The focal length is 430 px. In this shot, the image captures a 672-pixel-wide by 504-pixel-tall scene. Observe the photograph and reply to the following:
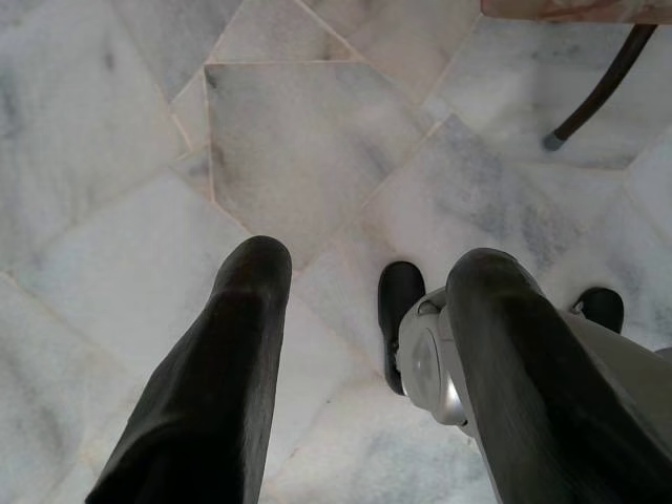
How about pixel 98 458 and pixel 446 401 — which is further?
pixel 98 458

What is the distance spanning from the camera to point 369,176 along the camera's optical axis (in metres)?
0.645

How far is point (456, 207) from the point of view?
643 mm

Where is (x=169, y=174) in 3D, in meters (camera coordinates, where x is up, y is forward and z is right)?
(0.117, 0.654, -0.260)

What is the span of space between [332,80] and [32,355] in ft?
2.078

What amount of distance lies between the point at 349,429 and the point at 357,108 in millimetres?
486

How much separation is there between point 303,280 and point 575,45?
540 mm

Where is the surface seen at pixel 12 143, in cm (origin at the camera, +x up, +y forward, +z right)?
(16.8, 66.4, -51.1)

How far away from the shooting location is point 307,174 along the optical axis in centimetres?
64.7

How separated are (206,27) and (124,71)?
0.144m

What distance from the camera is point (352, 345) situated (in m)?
0.644

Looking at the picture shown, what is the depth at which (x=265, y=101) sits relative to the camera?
64.8 cm

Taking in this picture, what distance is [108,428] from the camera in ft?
2.175

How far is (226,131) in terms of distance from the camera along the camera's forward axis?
0.650m

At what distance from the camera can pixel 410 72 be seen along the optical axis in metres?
0.643

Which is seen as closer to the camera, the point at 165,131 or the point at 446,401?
the point at 446,401

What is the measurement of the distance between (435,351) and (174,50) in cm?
60.4

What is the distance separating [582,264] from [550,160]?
0.536ft

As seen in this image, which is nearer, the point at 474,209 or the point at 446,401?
the point at 446,401

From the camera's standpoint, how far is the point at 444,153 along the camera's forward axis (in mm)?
642

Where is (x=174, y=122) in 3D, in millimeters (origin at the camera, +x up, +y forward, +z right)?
(197, 653, -251)
